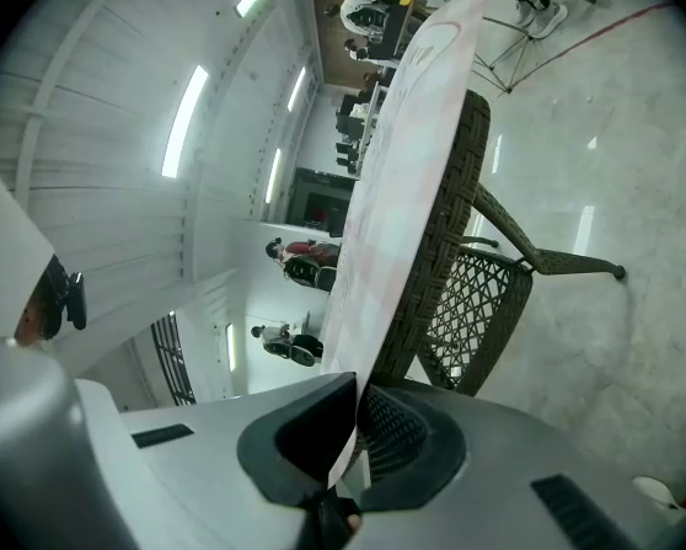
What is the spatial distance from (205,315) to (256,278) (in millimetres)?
1099

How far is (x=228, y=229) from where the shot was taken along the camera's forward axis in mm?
2823

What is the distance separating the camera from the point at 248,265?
328.7 cm

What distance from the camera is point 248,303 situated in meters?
3.428

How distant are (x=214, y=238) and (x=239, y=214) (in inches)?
26.90

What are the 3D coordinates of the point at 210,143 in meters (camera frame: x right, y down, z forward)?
(-1.669, -1.637, 1.787)

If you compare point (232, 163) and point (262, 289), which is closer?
point (232, 163)

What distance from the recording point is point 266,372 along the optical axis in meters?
3.624

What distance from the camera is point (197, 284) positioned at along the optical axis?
220.7 cm

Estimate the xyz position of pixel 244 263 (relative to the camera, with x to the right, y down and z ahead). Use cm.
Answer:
(-185.8, -21.4, 328.4)

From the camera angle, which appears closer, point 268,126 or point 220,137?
point 220,137

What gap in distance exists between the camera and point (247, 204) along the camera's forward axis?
124.75 inches

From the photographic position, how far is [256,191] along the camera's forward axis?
3.329 meters

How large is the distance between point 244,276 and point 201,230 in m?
1.261

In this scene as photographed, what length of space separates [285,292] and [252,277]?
699mm

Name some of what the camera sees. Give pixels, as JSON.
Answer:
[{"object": "wicker counter", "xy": [448, 212]}]

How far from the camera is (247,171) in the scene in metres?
2.870
